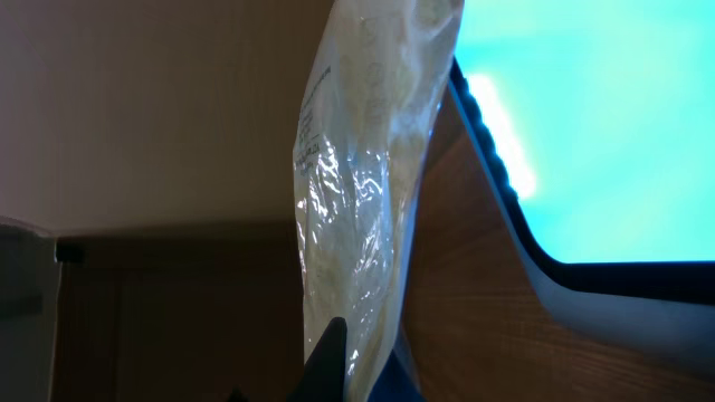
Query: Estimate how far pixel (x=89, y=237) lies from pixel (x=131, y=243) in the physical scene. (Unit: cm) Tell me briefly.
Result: From pixel (x=131, y=243) to pixel (x=89, y=237) it is 9.6 cm.
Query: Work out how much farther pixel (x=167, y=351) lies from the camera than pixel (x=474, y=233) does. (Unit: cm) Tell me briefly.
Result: The camera's distance to pixel (x=167, y=351) is greater than its distance to pixel (x=474, y=233) by 49.9 cm.
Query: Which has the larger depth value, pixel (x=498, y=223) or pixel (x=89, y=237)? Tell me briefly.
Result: Looking at pixel (x=498, y=223) and pixel (x=89, y=237), the one further back is pixel (x=89, y=237).
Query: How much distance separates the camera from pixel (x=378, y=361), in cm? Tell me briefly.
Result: The camera is separated from pixel (x=378, y=361) by 6.8 cm.
